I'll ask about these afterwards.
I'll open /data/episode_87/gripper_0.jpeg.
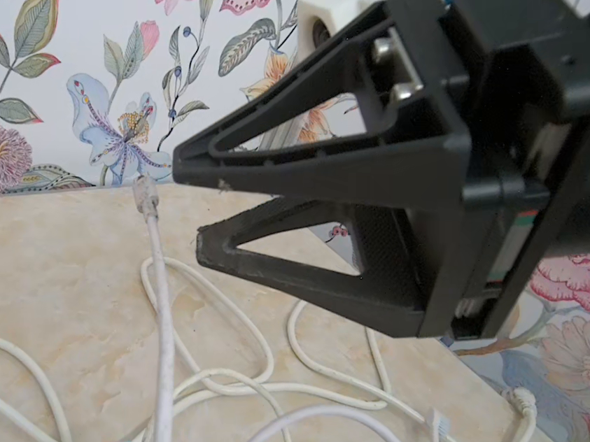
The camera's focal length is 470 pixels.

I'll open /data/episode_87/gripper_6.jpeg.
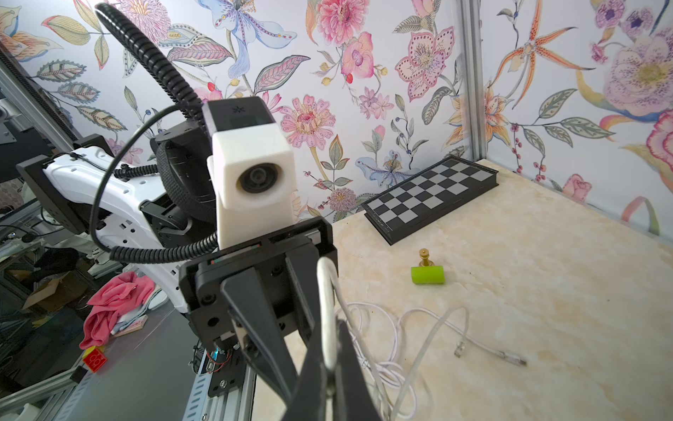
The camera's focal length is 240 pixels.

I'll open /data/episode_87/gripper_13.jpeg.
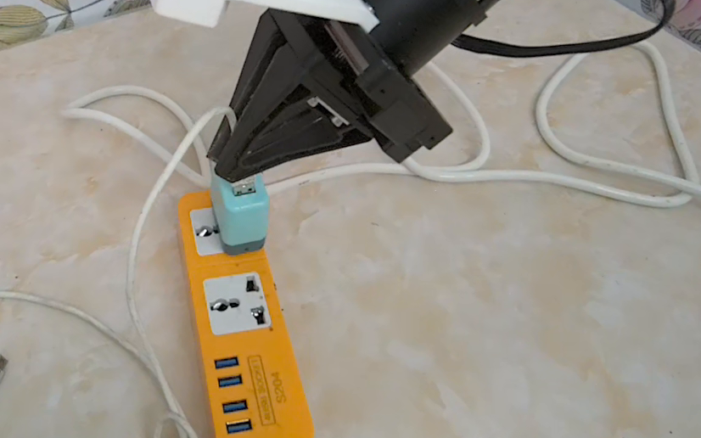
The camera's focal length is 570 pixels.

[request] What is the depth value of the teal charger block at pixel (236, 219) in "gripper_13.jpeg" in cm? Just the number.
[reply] 31.5
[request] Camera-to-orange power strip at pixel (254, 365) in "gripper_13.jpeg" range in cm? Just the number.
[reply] 30.5
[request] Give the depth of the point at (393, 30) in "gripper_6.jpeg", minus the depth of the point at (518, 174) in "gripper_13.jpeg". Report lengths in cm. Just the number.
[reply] 11.5
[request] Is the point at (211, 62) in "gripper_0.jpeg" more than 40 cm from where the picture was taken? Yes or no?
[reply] Yes.
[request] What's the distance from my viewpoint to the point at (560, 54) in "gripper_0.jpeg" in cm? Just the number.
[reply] 11.9
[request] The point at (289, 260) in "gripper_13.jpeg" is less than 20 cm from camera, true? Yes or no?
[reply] No.
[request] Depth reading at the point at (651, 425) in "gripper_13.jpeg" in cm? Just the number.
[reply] 37.7
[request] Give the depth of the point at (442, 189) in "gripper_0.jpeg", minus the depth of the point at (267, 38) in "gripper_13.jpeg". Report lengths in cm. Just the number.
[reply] -13.0
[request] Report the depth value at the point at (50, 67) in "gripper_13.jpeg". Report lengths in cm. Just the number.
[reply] 45.3
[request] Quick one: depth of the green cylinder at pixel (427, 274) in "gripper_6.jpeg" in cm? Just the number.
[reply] 45.9
